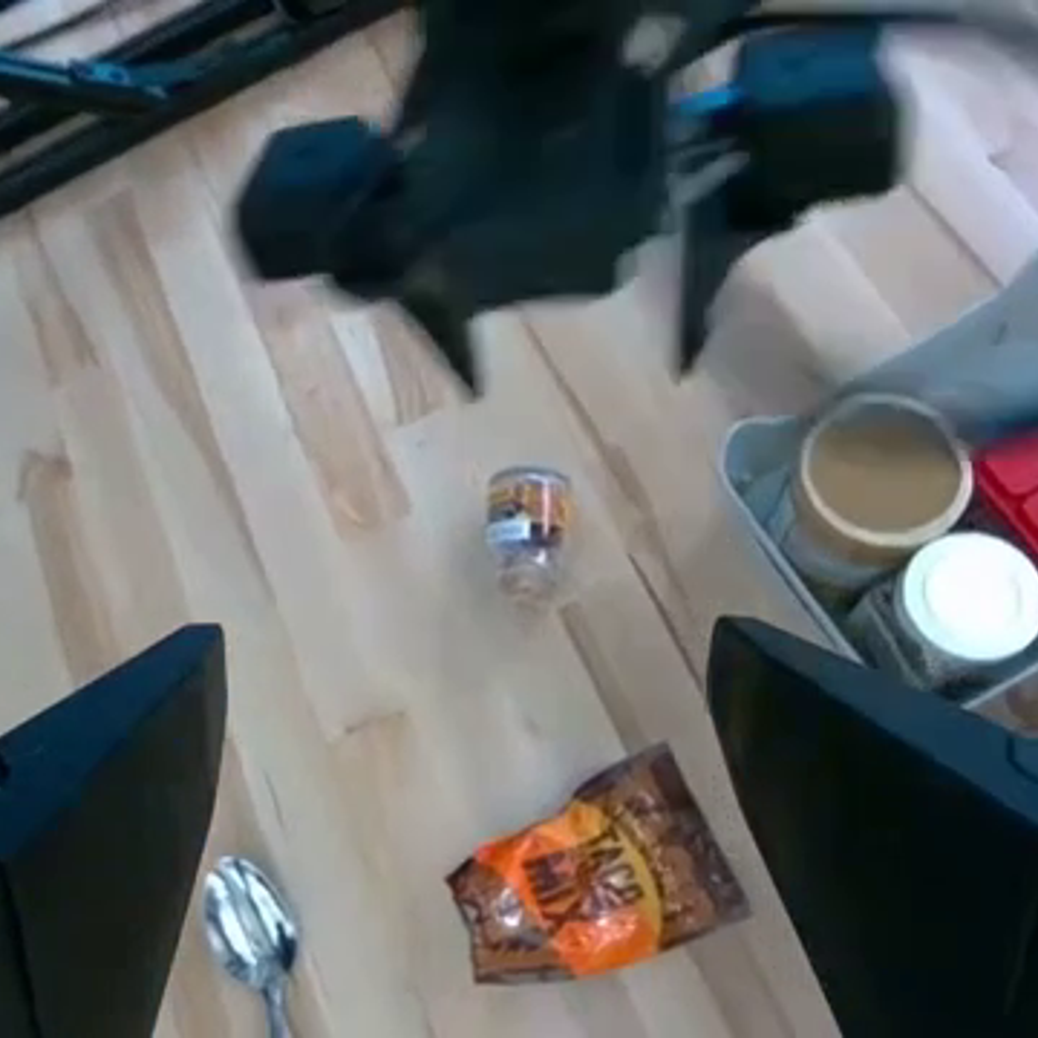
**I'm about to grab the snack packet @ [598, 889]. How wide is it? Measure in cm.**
6.6 centimetres

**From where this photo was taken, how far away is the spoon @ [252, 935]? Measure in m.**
0.434 metres from the camera.

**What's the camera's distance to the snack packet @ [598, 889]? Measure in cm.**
About 40.7 centimetres.

